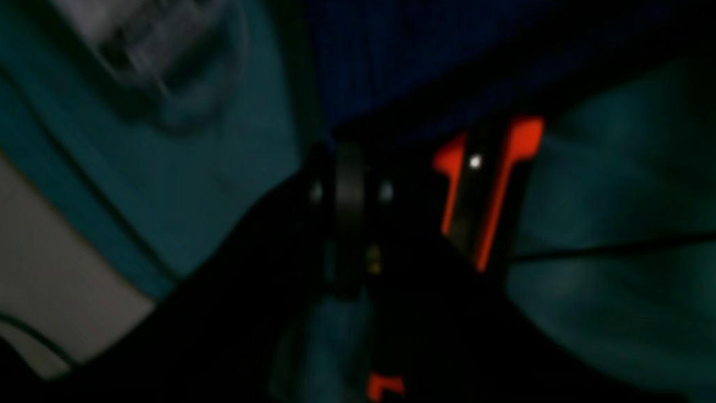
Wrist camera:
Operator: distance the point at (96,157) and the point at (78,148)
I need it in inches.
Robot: 0.3
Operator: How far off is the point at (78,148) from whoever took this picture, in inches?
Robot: 5.9
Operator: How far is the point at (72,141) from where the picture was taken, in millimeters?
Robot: 148
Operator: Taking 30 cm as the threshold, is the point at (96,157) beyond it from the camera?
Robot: no
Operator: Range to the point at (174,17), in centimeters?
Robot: 11.4
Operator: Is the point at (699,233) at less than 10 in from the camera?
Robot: yes
